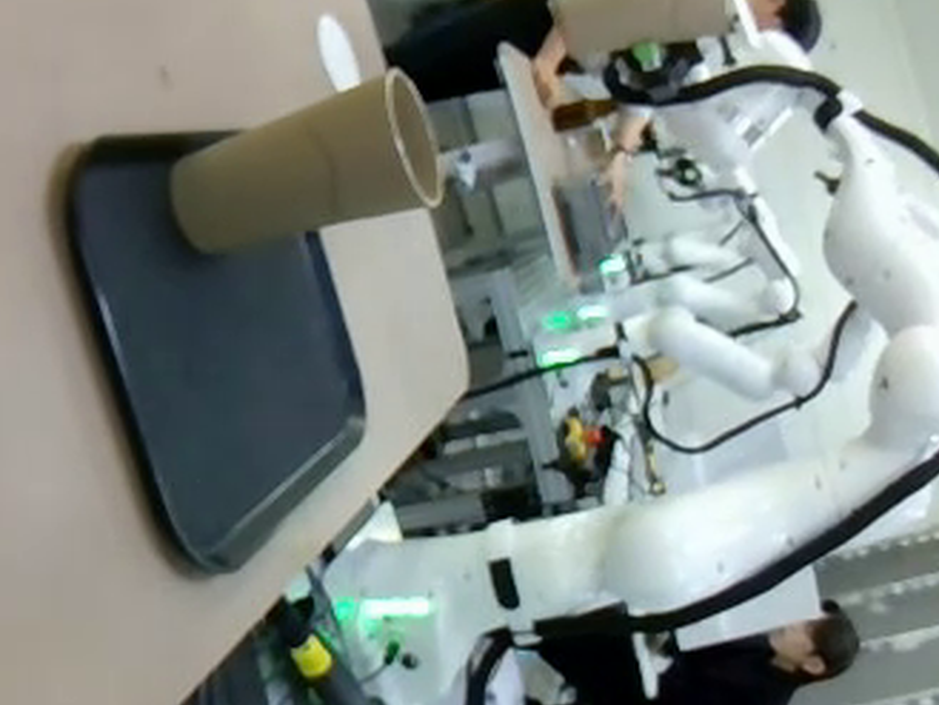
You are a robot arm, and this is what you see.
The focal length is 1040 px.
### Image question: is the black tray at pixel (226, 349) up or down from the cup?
down

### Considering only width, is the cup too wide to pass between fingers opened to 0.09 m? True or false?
false

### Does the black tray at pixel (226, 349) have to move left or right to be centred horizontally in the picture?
right

